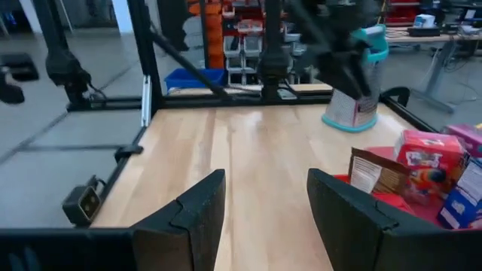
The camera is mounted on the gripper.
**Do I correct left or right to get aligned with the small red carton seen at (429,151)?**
Confirmed: right.

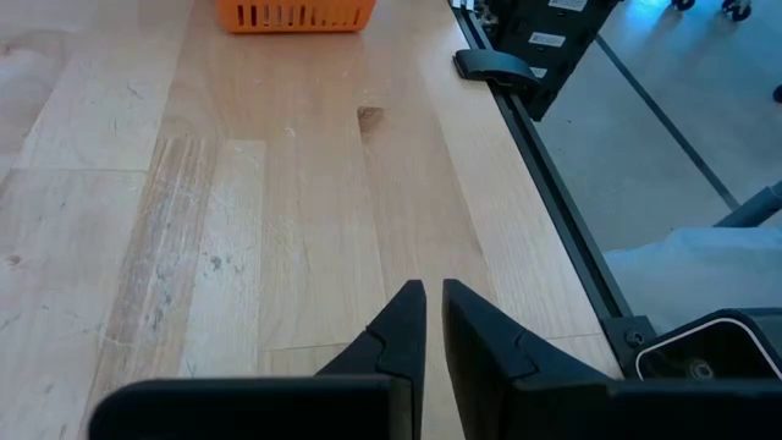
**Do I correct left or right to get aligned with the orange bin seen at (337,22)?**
Confirmed: left.

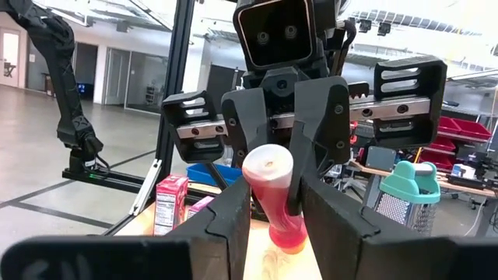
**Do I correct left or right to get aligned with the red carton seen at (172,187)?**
Confirmed: left.

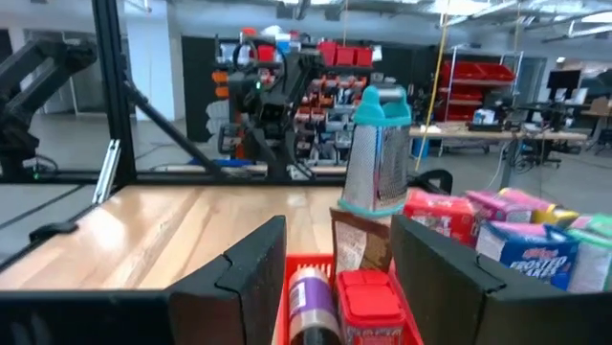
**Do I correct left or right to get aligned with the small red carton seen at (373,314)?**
Confirmed: right.

